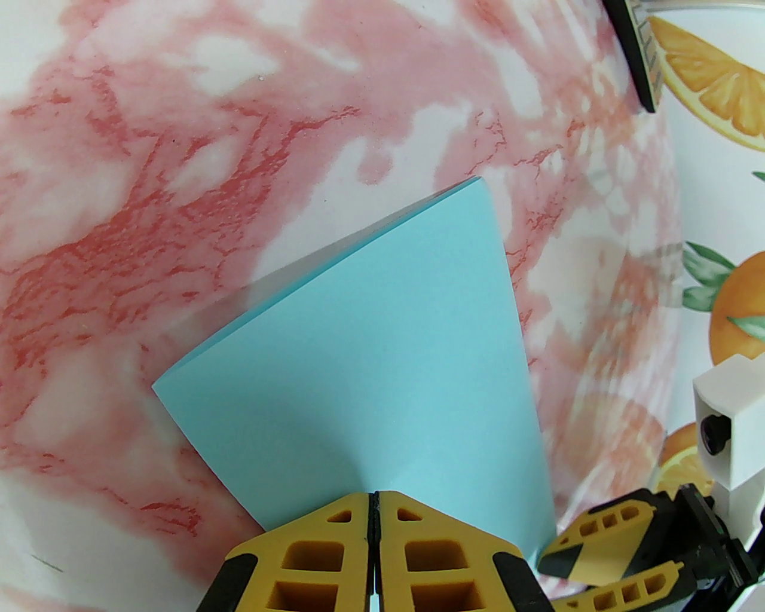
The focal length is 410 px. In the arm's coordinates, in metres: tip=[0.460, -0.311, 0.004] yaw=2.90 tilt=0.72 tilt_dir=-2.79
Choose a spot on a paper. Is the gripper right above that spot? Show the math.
Paper: at (383, 358)
Going straight down, the gripper lands at: (349, 494)
Offset right in the image ≈ 0.009 m
Offset up in the image ≈ 0.034 m
Image right, in the arm's axes = (cos(yaw), sin(yaw)) = (cos(2.90), sin(2.90)) = (-0.971, 0.239)
Image up, in the arm's axes = (-sin(yaw), cos(yaw)) = (-0.239, -0.971)
Move = offset right × image right + offset up × image up = 0.009 × (-0.971, 0.239) + 0.034 × (-0.239, -0.971) = (-0.017, -0.031) m
Goal = tip + move = (0.460, -0.311) + (-0.017, -0.031) = (0.443, -0.342) m
Distance to move = √((-0.017)² + (-0.031)²) = 0.035 m
Lined up (within 0.02 m)? 0.035 ≥ 0.02, so no
